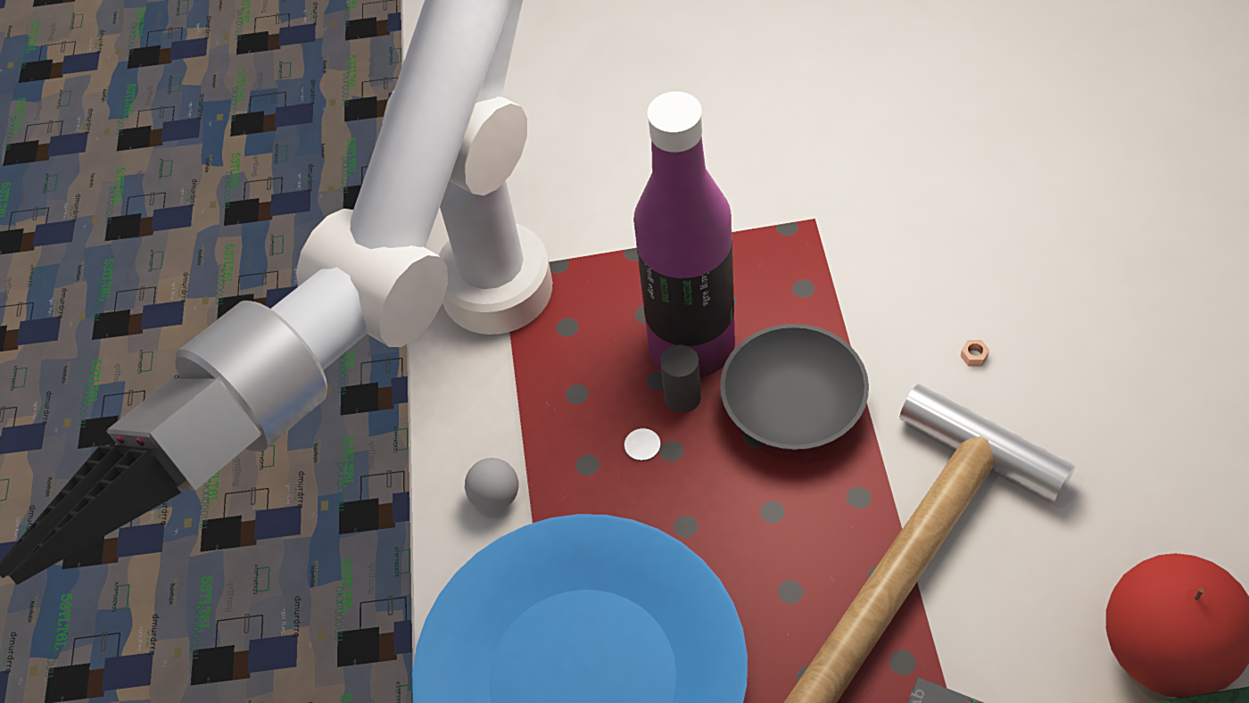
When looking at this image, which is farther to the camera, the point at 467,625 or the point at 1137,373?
the point at 1137,373

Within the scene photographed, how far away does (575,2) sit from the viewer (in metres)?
1.199

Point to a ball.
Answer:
(492, 484)

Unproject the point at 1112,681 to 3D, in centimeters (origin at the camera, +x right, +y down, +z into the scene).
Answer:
(28.6, 19.3, 84.6)

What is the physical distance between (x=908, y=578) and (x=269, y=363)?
15.50 inches

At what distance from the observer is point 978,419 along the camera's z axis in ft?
3.014

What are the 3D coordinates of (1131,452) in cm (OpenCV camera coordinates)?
(32.5, 6.5, 92.8)

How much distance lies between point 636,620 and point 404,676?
100.2 centimetres

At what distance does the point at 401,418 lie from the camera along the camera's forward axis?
2027mm

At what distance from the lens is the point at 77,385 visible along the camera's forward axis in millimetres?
2103

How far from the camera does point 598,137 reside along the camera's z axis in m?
1.114

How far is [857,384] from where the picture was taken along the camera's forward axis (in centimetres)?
94.7

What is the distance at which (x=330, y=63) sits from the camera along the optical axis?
2.429m

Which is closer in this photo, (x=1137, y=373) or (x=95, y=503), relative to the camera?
(x=95, y=503)

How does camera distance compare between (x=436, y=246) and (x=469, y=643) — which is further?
(x=436, y=246)

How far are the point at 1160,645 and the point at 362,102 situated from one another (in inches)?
72.08

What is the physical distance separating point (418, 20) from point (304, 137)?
5.141 ft

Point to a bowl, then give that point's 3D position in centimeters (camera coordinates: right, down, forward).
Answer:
(794, 386), at (11.4, 2.4, 96.8)

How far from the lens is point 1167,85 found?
1.097 m
